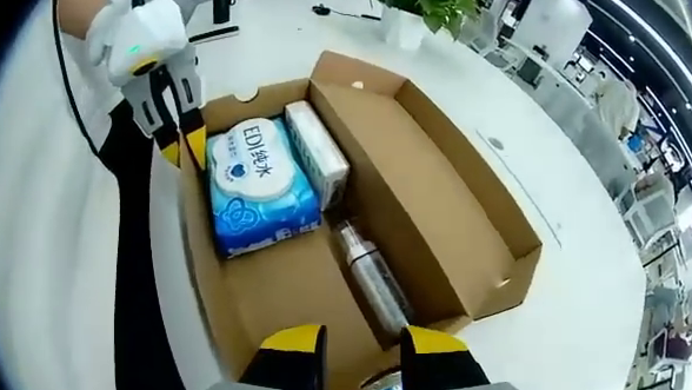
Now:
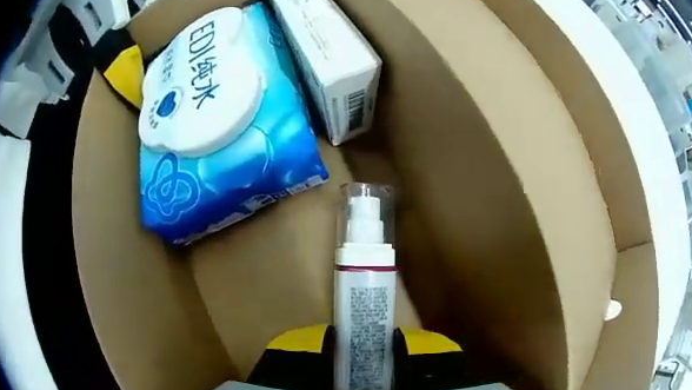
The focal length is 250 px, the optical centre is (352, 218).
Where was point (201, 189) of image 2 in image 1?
[260, 218]
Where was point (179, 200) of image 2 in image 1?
[245, 222]
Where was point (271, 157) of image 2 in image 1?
[297, 208]
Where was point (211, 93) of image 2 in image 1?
[267, 171]
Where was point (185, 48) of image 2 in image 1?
[243, 140]
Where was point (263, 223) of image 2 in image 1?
[280, 249]
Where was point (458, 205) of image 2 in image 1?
[384, 228]
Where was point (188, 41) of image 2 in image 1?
[244, 136]
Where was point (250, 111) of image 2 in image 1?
[288, 184]
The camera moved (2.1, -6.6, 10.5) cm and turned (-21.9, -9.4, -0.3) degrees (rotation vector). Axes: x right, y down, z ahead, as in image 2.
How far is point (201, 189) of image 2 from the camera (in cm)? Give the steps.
In image 1: (260, 218)
Lens distortion: too large to triangulate
Depth by eye ≈ 9.6 cm
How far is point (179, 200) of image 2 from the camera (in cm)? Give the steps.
In image 1: (245, 222)
Lens distortion: too large to triangulate
Depth by eye ≈ 9.5 cm
